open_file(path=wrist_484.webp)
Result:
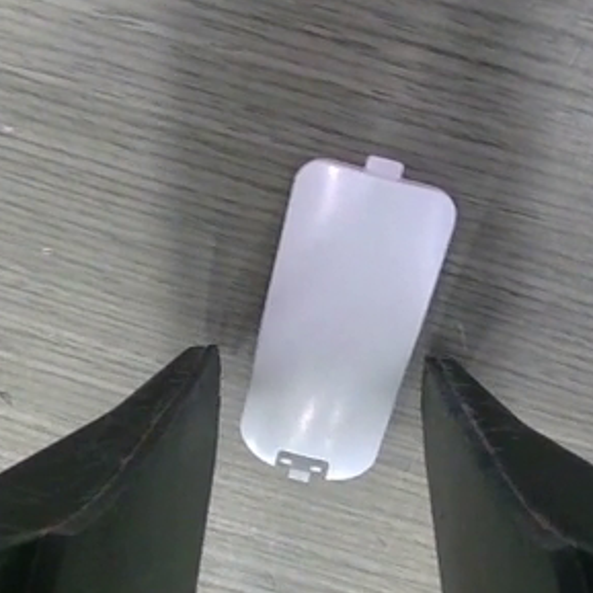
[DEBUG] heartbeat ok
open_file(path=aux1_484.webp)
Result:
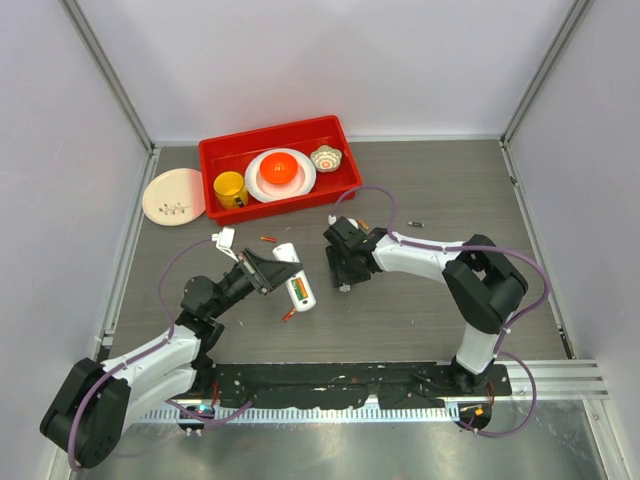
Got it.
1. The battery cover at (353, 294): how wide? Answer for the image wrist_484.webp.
approx. 28 mm
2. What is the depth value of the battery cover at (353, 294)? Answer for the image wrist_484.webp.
approx. 140 mm
